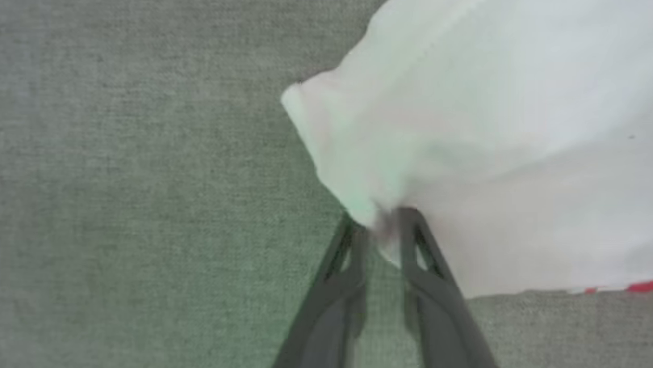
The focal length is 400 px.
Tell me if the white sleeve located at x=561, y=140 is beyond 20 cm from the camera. No.
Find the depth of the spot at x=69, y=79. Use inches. About 4.8 in.
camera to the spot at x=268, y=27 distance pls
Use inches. About 4.3 in.
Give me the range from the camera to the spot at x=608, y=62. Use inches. About 3.4 in.
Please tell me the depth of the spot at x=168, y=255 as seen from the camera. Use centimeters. About 12.5 cm.
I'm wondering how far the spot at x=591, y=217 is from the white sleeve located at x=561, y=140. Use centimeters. About 2.2 cm.
